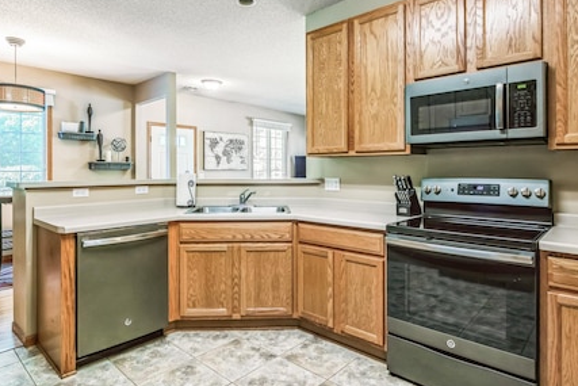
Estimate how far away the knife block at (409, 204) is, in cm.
251.6
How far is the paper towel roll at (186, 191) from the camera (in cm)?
305.7
